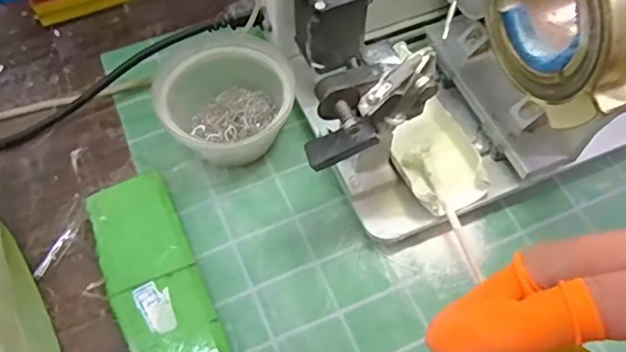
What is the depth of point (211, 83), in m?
0.393
